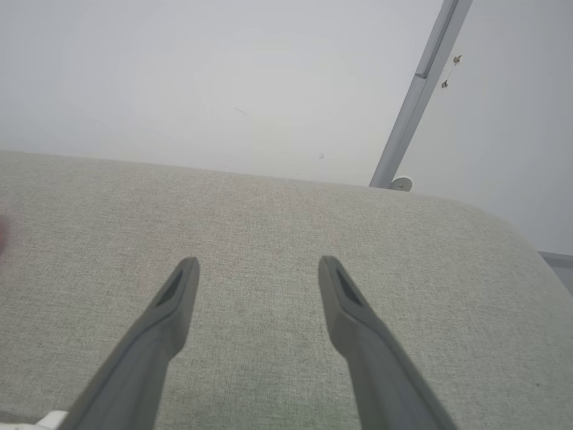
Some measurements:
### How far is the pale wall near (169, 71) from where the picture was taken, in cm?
42.4cm

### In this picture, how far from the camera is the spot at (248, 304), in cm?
22.2cm

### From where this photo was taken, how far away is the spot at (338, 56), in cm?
43.2cm

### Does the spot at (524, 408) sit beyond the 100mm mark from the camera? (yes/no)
yes

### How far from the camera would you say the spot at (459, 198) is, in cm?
68.2cm

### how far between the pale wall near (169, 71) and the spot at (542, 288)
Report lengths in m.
0.531m

